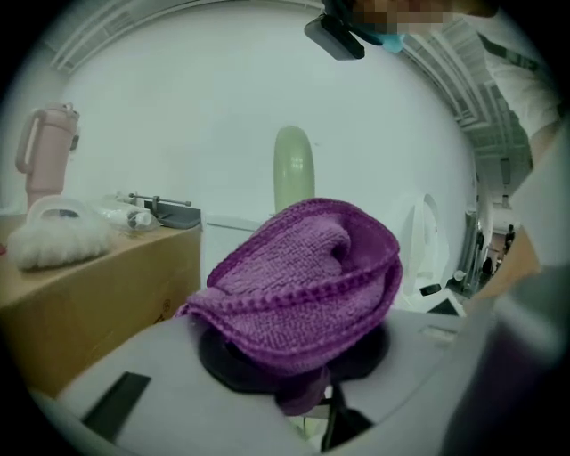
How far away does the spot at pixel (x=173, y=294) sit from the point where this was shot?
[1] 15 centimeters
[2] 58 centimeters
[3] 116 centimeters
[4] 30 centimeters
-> [4] 30 centimeters
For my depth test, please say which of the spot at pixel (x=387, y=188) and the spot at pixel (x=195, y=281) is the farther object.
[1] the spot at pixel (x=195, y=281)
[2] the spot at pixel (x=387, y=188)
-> [2] the spot at pixel (x=387, y=188)
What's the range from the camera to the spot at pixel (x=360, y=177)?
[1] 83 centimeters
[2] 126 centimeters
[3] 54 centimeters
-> [3] 54 centimeters
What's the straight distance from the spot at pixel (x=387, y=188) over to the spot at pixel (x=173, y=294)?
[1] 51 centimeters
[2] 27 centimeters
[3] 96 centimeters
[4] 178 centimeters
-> [3] 96 centimeters
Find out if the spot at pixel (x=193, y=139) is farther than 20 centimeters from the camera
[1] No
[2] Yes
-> [2] Yes
